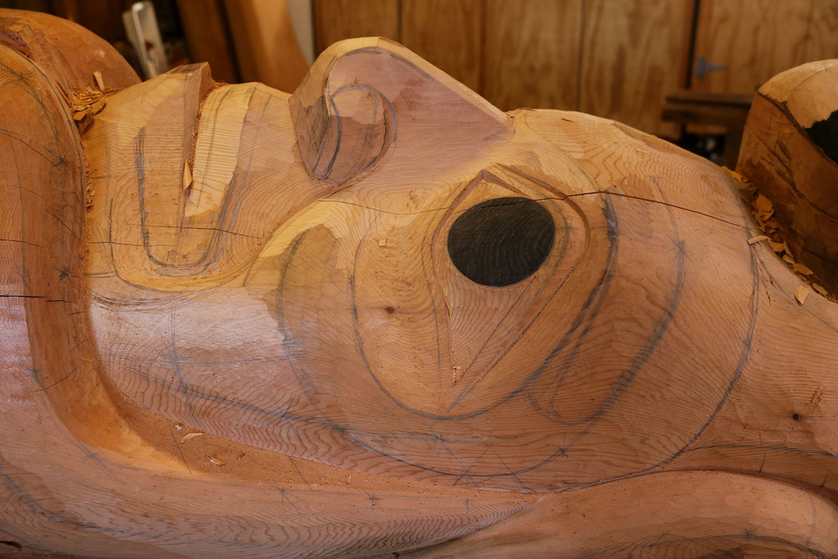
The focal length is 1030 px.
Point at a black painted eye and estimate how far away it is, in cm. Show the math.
Pixel: (501, 240)
Edges: (451, 256), (554, 224)
Size in the image = √((554 − 451)² + (256 − 224)²) = 108 px
Physical size ≈ 10.0 cm
Depth = focal length × physical size ÷ size in the image = 1030 × 10.0 ÷ 108 = 95.4 cm
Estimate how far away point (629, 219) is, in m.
0.952
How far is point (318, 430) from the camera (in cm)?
99.5
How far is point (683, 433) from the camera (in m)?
0.951
